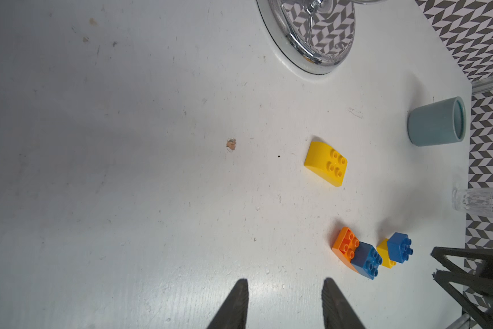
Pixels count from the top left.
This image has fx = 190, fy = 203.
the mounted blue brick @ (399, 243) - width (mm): 36
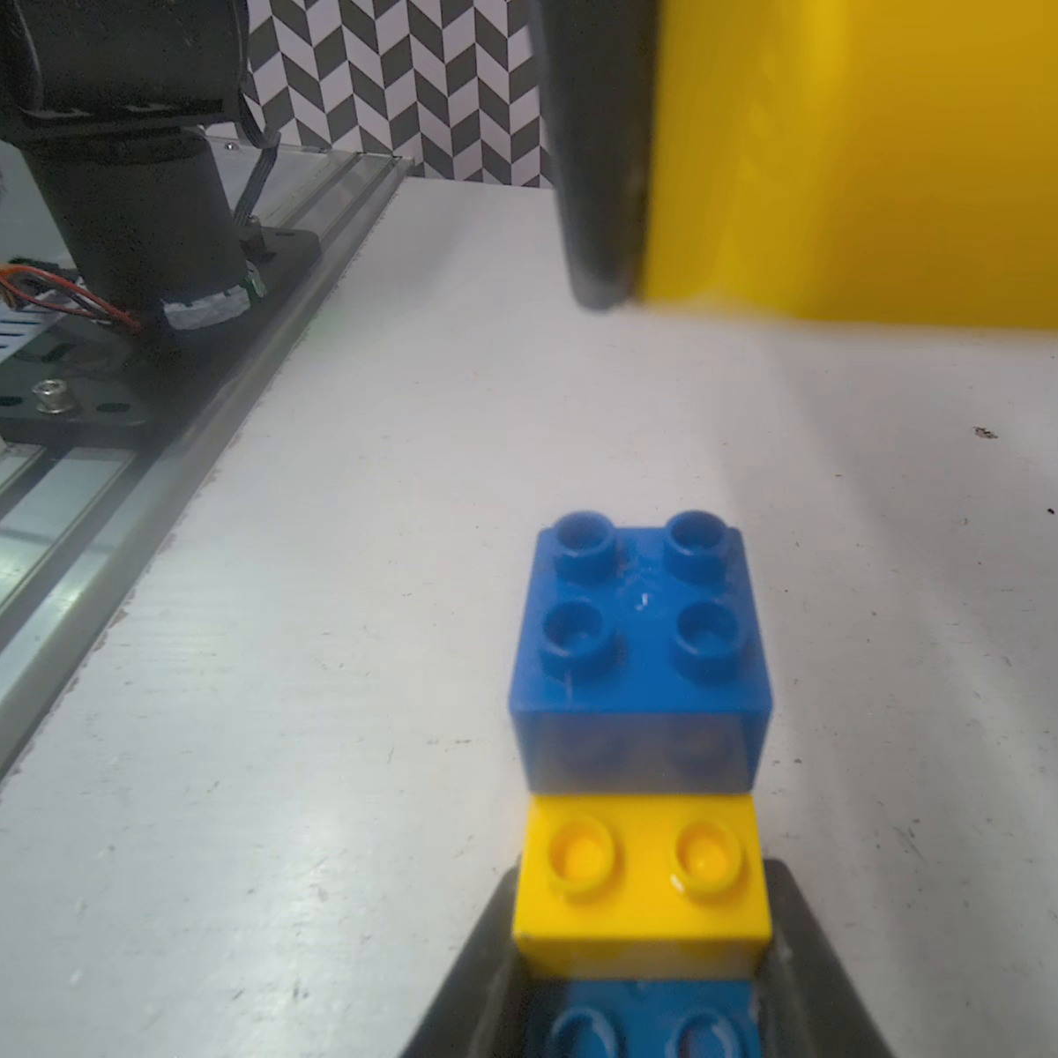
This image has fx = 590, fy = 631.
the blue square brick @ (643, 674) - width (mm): 31
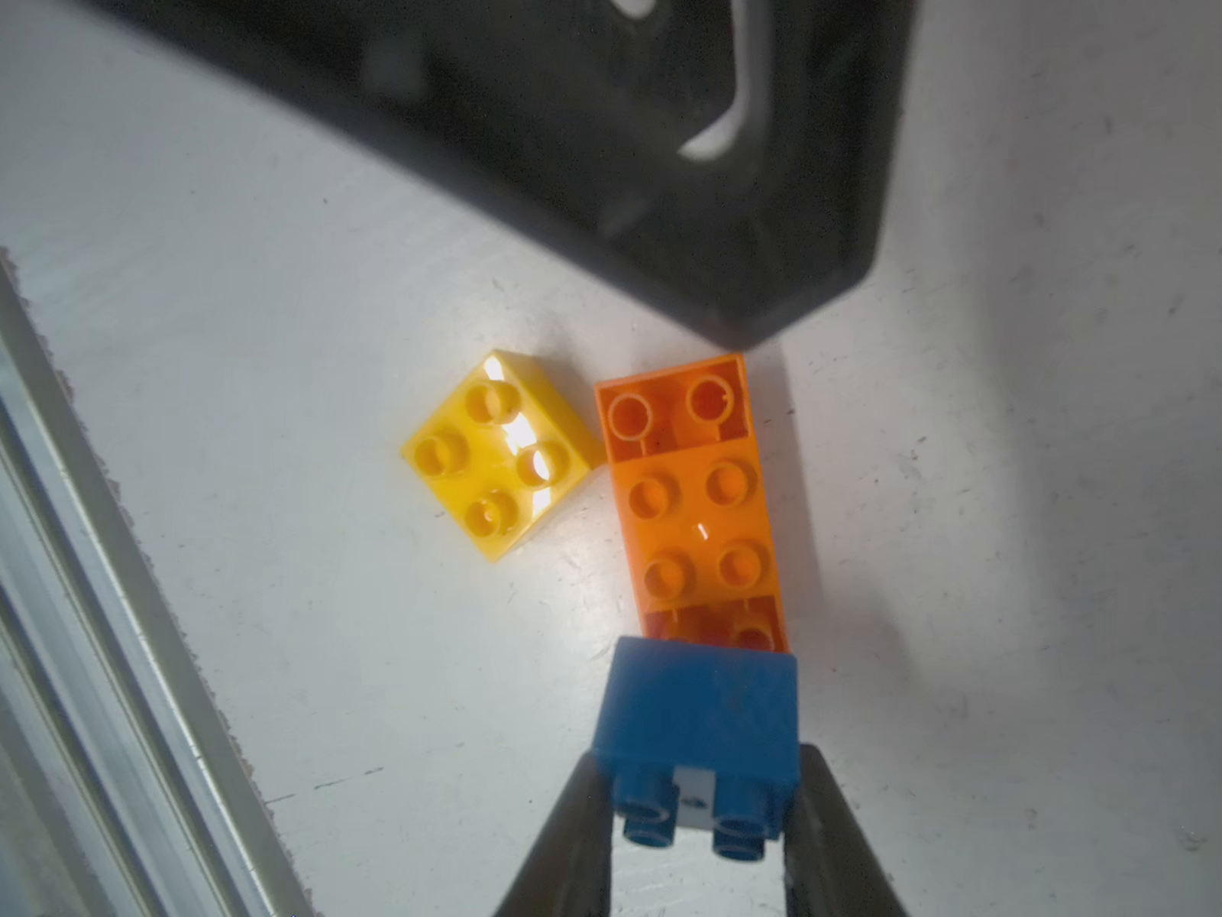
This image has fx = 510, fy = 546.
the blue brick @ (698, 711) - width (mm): 31
